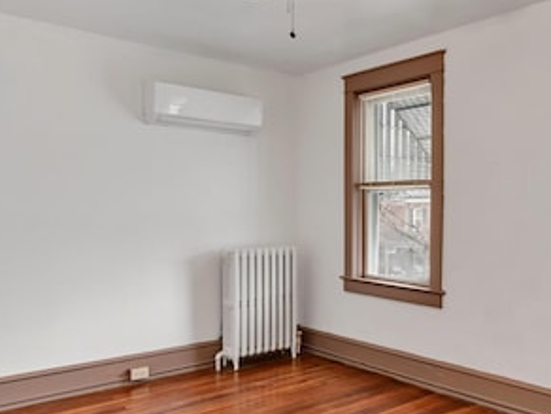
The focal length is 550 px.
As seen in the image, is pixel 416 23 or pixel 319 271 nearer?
pixel 416 23

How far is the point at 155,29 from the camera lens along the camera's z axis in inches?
166

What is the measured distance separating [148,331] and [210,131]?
5.52 ft

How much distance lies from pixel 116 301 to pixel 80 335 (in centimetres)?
32

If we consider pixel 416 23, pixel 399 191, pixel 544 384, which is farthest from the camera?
pixel 399 191

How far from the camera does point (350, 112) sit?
4.74 m

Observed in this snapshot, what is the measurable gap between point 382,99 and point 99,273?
2.58 metres

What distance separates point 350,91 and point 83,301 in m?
2.61

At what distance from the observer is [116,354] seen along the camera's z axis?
177 inches

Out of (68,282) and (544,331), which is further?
(68,282)

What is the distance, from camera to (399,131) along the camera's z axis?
4.47 meters

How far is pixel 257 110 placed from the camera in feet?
15.9

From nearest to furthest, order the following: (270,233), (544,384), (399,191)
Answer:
(544,384) < (399,191) < (270,233)

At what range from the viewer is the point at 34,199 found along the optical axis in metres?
4.21

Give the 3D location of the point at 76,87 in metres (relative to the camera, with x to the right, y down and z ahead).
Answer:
(-1.36, -0.85, 4.36)

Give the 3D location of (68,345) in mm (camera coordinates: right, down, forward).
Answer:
(-1396, 978, 4318)

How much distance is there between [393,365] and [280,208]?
6.00 ft

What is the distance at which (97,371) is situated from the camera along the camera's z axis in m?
4.39

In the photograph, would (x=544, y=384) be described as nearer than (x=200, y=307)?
Yes

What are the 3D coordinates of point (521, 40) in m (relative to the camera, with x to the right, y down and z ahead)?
(1.57, -1.06, 3.28)

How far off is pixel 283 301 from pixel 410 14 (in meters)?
2.64

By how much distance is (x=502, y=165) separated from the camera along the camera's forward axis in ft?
11.1

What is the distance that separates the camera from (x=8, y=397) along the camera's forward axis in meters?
4.09
